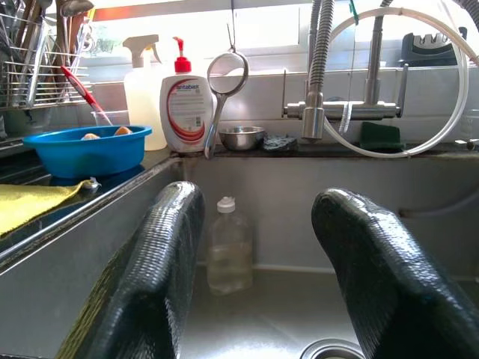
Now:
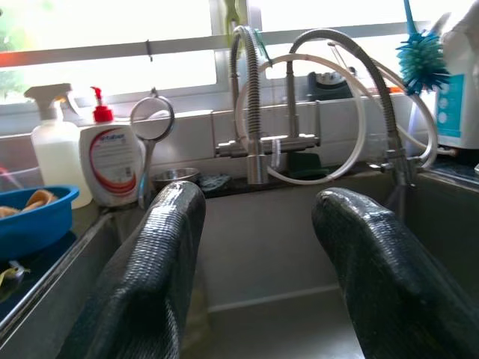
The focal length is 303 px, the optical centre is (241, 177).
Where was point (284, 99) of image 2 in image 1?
[369, 63]
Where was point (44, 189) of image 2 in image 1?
[127, 127]
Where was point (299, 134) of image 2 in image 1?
[378, 102]
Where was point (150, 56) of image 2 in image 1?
[234, 10]
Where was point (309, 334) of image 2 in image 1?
hidden
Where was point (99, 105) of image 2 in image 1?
[180, 56]
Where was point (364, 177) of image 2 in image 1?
[452, 159]
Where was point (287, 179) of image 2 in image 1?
[353, 148]
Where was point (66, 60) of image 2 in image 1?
[160, 13]
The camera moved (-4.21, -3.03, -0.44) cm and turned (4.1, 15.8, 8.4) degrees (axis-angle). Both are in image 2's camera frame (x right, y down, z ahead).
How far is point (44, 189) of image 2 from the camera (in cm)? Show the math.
Same point in image 1: (127, 127)
Lens distortion: small
Corrected for the turn = (127, 127) rotated by (-4.1, -15.8, -8.4) degrees = (13, 169)
Disparity in x = 13 − 44 = -31 px
Pixels from centre = 13 − 241 = -228 px
Depth = (focal length × move right − pixels from centre × move ahead) ÷ disparity = (303 × (-4.21) − (-228) × (-0.44)) ÷ (-31) = (-1275.63 − 100.32) ÷ (-31) = -1375.95 ÷ (-31) = 44.4 cm
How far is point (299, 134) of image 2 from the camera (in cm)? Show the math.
Same point in image 1: (378, 102)
Lens distortion: small
Corrected for the turn = (378, 102) rotated by (-4.1, -15.8, -8.4) degrees = (276, 118)
Disparity in x = 276 − 299 = -23 px
Pixels from centre = 276 − 241 = 35 px
Depth = (focal length × move right − pixels from centre × move ahead) ÷ disparity = (303 × (-4.21) − 35 × (-0.44)) ÷ (-23) = (-1275.63 − (-15.4)) ÷ (-23) = -1260.23 ÷ (-23) = 54.8 cm
